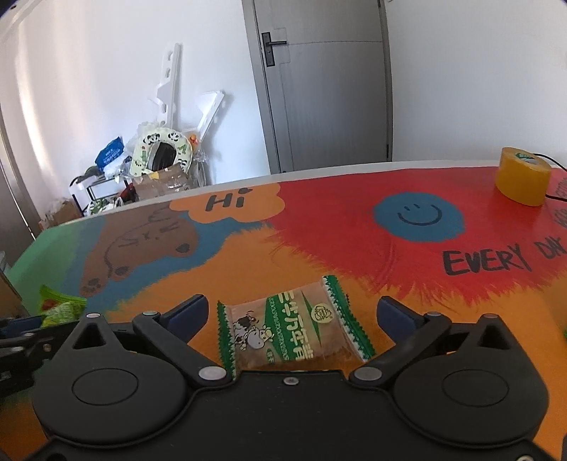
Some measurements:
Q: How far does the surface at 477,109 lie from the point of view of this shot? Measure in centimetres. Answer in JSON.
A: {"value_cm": 72.7}
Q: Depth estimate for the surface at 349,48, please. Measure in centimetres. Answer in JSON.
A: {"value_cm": 135.0}
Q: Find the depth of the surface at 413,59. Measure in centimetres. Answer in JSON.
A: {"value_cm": 109.0}
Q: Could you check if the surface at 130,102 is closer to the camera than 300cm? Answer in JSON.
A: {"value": true}
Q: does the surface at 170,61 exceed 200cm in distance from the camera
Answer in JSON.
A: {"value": false}
